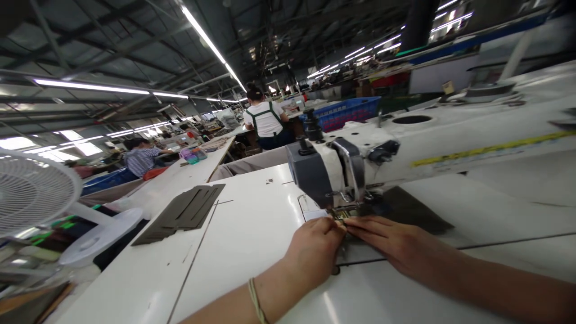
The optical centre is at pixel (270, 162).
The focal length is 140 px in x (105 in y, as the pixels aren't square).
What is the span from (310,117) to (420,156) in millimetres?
1568

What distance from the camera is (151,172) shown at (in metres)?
1.24

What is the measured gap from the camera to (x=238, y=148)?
1.86 m

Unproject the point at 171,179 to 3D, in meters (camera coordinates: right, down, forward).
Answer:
(-0.741, 0.172, 1.049)

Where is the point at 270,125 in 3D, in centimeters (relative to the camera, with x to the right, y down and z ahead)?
(0.7, -47.9, 138.2)

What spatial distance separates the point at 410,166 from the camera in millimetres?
144

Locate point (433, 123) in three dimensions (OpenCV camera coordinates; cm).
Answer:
(15.6, -4.9, 13.4)

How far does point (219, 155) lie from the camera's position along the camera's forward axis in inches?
48.28

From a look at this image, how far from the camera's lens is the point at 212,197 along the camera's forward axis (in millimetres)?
498

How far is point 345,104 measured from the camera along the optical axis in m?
1.62

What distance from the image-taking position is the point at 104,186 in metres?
1.83

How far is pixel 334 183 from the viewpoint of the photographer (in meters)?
0.16

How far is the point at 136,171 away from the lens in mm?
1748

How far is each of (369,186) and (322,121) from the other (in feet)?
4.11
